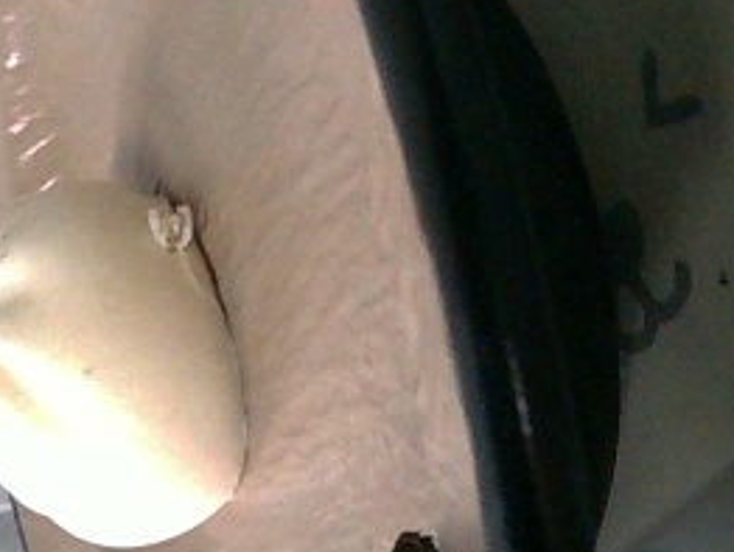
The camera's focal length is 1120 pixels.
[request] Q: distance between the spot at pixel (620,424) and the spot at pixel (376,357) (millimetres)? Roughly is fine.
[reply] I get 29 mm.
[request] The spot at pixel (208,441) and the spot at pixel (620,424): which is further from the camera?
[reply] The spot at pixel (208,441) is farther.
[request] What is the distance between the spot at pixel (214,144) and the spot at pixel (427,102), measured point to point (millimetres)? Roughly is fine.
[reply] The distance is about 106 mm.
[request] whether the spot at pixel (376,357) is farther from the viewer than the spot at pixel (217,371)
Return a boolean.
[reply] false
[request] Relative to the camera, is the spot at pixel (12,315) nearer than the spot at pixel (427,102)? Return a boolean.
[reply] false
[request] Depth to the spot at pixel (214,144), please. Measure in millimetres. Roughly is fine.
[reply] The spot at pixel (214,144) sits about 162 mm away.
